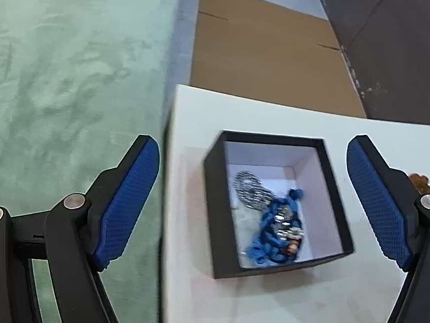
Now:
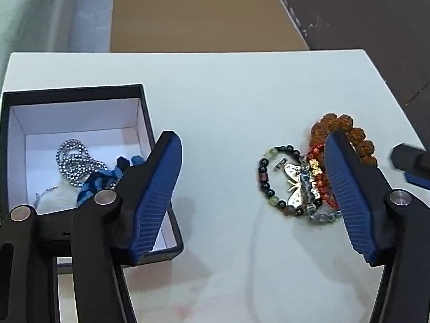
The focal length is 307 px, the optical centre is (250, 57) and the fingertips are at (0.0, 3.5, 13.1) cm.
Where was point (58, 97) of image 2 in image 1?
[262, 140]
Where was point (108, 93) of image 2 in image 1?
[296, 142]
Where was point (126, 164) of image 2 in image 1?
[296, 194]
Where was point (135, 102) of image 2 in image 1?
[311, 150]
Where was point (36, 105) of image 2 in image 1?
[244, 143]
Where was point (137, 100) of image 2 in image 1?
[313, 149]
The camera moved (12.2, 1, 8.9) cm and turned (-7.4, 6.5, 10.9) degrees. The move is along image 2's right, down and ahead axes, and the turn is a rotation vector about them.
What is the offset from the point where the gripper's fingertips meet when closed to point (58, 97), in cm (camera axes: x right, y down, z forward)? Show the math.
Same point in image 1: (262, 140)
Lens distortion: too large to triangulate
Depth by eye ~ 17.9 cm
Right of the camera ~ -13.2 cm
Down from the camera ~ 2.7 cm
From the fingertips = (right, down, depth) - fingertips = (-13.2, 2.7, 17.9) - (0.0, 3.5, 13.1) = (-13.2, -0.8, 4.8) cm
If I closed now, would that point be between the fingertips? no
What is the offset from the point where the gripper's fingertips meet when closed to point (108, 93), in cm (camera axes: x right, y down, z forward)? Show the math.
Same point in image 1: (296, 142)
Lens distortion: too large to triangulate
Depth by eye ~ 19.6 cm
Right of the camera ~ -9.9 cm
Down from the camera ~ 2.5 cm
From the fingertips = (right, down, depth) - fingertips = (-9.9, 2.5, 19.6) - (0.0, 3.5, 13.1) = (-9.9, -1.0, 6.5) cm
If I closed now, would that point be between the fingertips? no
